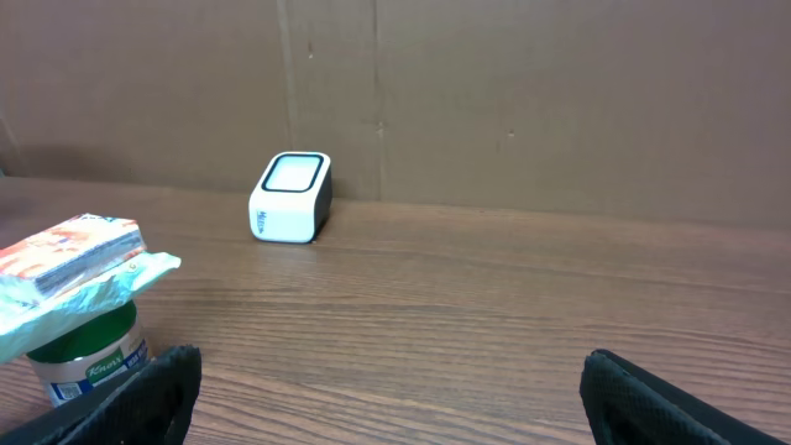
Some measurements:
Which way is the small white boxy scanner located at (292, 193), left or right of the gripper jaws?
left

Advance the TCP 28 cm along its approach direction: would it remain short of the small white boxy scanner located at (292, 193)? Return a boolean.
true

